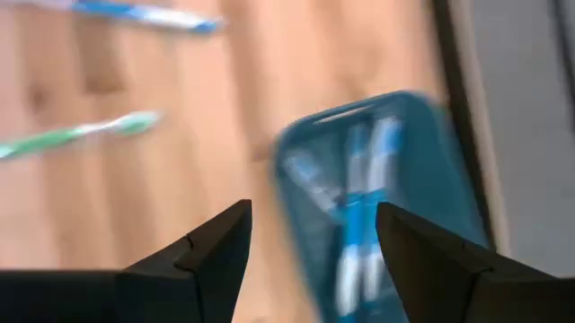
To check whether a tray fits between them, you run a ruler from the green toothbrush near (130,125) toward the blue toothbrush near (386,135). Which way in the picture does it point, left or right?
right
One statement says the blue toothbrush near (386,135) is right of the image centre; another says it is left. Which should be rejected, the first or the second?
the second
